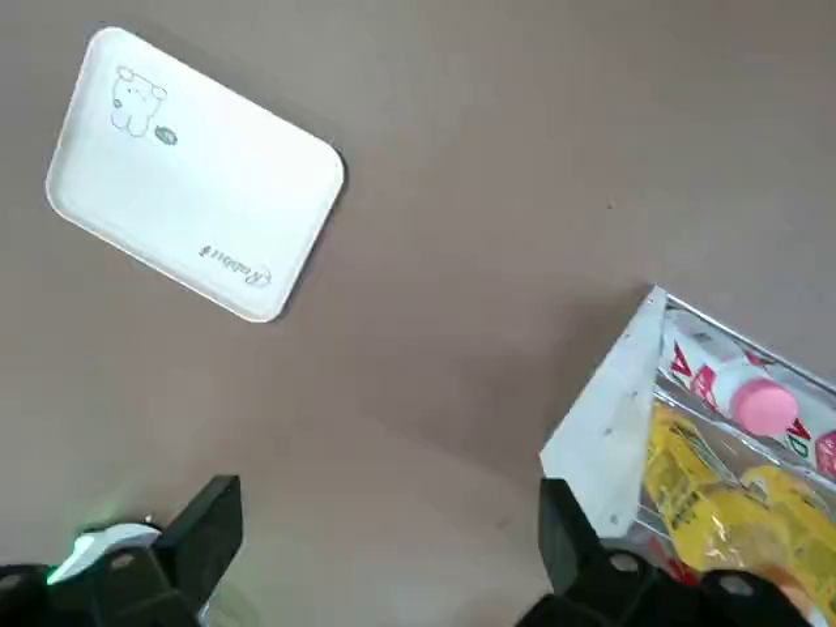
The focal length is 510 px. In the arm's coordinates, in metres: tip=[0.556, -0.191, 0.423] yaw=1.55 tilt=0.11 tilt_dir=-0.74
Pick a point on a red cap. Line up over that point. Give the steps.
Red cap: pixel (764, 408)
Going straight down, the gripper lands at: (447, 287)
Offset right in the picture ≈ 0.238 m
Offset up in the picture ≈ -0.057 m
Picture right, in the arm's axes = (cos(yaw), sin(yaw)) = (cos(1.55), sin(1.55)) = (0.021, 1.000)
Picture up, in the arm's axes = (-sin(yaw), cos(yaw)) = (-1.000, 0.021)
Move = offset right × picture right + offset up × picture up = 0.238 × (0.021, 1.000) + (-0.057) × (-1.000, 0.021) = (0.062, 0.237) m
New position = tip + move = (0.556, -0.191) + (0.062, 0.237) = (0.618, 0.046) m
Distance to move = √(0.062² + 0.237²) = 0.245 m
Lined up already (within 0.02 m)? 0.245 ≥ 0.02, so no
